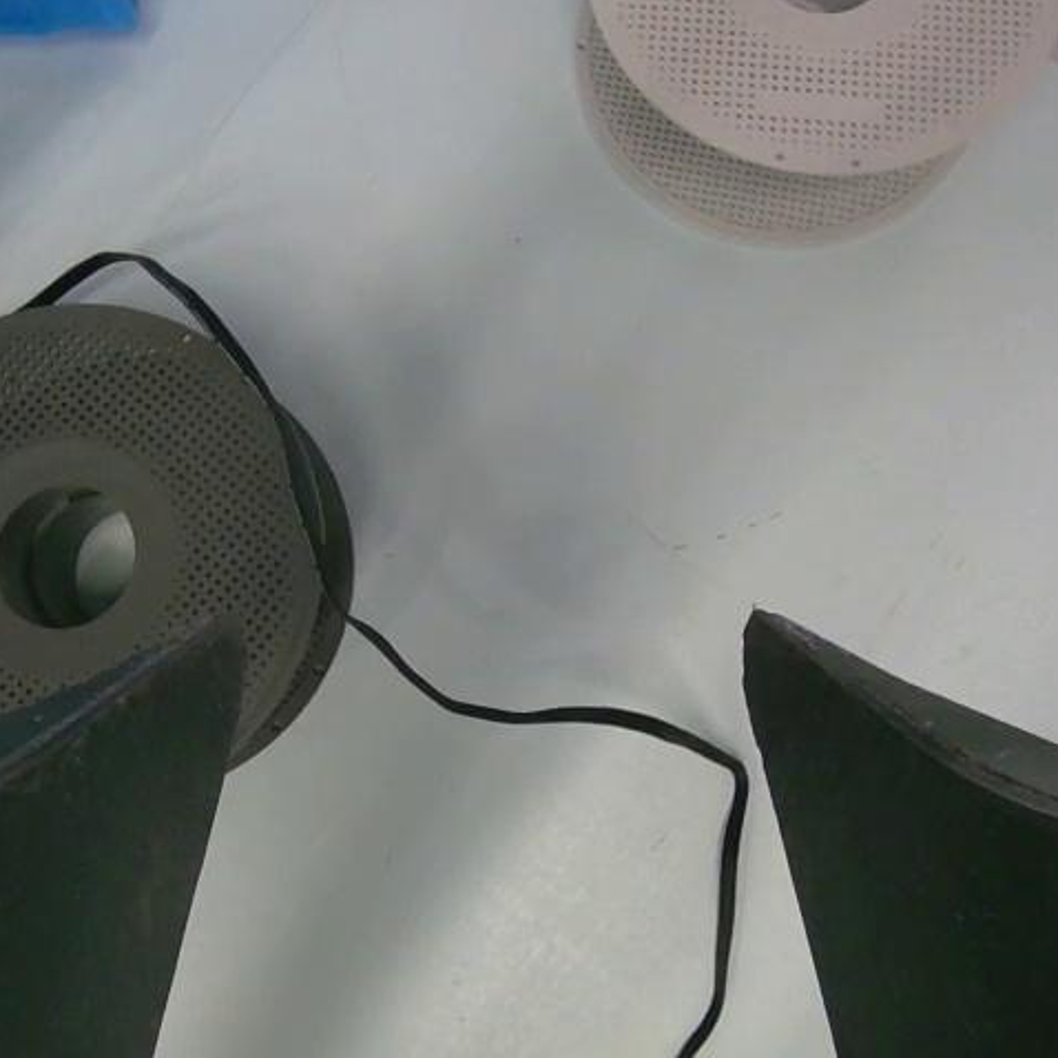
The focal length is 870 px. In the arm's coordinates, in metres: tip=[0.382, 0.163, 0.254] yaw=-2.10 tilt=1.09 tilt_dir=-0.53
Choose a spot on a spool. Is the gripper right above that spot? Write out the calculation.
Spool: pixel (69, 552)
Spot straight below the gripper: (501, 678)
Offset right in the image ≈ -0.185 m
Offset up in the image ≈ 0.054 m
Image right, in the arm's axes = (cos(yaw), sin(yaw)) = (cos(-2.10), sin(-2.10)) = (-0.505, -0.863)
Image up, in the arm's axes = (-sin(yaw), cos(yaw)) = (0.863, -0.505)
Move = offset right × image right + offset up × image up = -0.185 × (-0.505, -0.863) + 0.054 × (0.863, -0.505) = (0.140, 0.132) m
Target = tip + move = (0.382, 0.163) + (0.140, 0.132) = (0.522, 0.295) m
Distance to move = √(0.140² + 0.132²) = 0.192 m
Lined up (within 0.02 m)? 0.192 ≥ 0.02, so no
